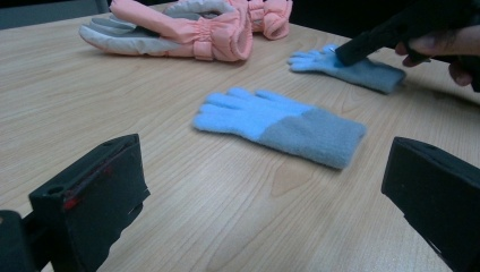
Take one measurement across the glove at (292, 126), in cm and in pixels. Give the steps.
Physical span ≈ 13.0 cm
Opposite edges: (205, 102), (357, 145)
Apparent span = sqrt((357 - 205)^2 + (145 - 102)^2) = 158 px
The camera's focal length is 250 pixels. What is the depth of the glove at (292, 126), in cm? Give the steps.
Depth = focal length * physical span / apparent span = 250 * 13.0 / 158 = 20.6 cm
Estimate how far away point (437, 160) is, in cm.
7.0
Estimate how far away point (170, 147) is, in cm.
18.6
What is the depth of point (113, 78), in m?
0.27
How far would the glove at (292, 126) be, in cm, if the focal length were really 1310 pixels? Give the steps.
Depth = focal length * physical span / apparent span = 1310 * 13.0 / 158 = 107.8 cm
